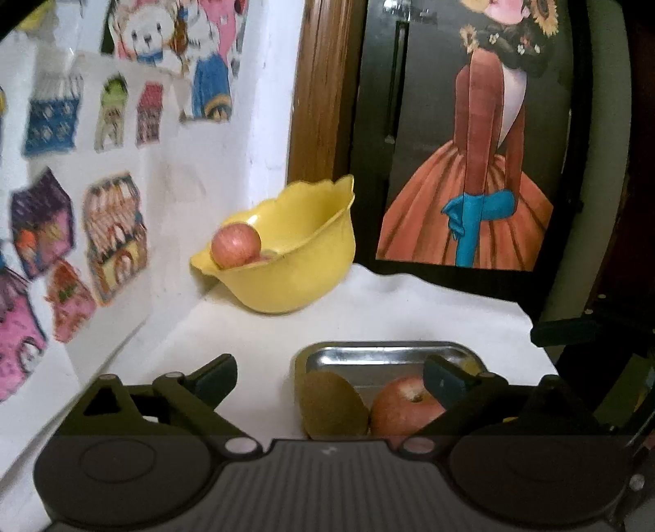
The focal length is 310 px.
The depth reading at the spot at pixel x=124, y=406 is sixty-seven millimetres.
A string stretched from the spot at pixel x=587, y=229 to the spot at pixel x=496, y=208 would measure four hundred three millimetres.
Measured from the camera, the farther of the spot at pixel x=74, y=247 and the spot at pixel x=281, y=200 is the spot at pixel x=281, y=200.
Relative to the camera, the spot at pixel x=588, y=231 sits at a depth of seven hundred forty-three millimetres.
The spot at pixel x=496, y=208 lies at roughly seven hundred sixty-seven millimetres from the camera.
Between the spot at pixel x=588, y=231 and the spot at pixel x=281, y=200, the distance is one thousand three millimetres.
